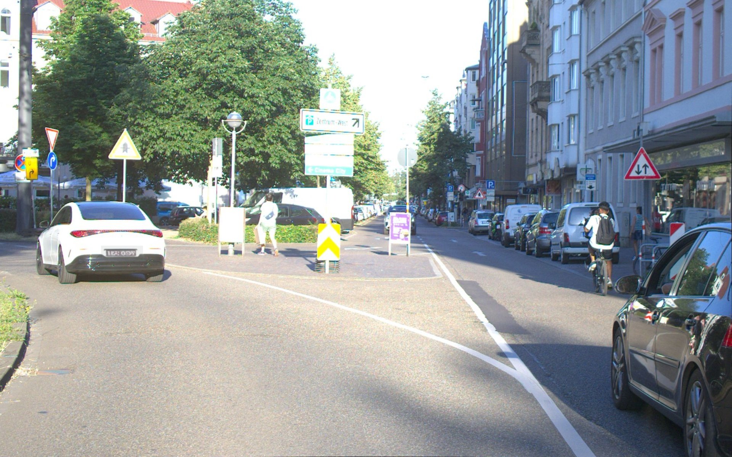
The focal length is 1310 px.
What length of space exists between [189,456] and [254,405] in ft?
6.73

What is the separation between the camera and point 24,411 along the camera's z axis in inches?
382

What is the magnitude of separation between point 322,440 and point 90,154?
49.9 meters

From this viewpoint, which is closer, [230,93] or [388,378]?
[388,378]

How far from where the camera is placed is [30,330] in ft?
47.4

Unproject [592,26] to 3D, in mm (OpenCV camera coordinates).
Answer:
(11390, -9753, 65061)

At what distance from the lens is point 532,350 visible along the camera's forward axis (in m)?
14.3

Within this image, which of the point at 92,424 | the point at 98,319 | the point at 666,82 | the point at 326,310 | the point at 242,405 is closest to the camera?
the point at 92,424

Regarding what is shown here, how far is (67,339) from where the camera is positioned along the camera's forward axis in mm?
14608

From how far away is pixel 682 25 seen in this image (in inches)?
1737

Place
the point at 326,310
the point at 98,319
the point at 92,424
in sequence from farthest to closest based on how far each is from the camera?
the point at 326,310 > the point at 98,319 > the point at 92,424

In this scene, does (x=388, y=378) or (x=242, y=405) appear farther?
(x=388, y=378)

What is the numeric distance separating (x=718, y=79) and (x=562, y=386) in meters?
29.7

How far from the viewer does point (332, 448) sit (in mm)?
8270

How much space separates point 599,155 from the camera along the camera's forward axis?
6317 centimetres

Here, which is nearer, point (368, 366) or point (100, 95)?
point (368, 366)

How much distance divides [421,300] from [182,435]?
1243 cm

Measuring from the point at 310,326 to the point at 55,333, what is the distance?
10.2 ft

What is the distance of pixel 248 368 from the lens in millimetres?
12388

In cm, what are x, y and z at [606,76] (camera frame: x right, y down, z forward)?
(1143, -691, 6155)

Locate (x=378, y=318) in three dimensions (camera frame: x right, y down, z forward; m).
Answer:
(0.20, 1.27, 17.53)

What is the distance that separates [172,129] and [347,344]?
35.9 meters

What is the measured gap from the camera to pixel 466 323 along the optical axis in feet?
56.3
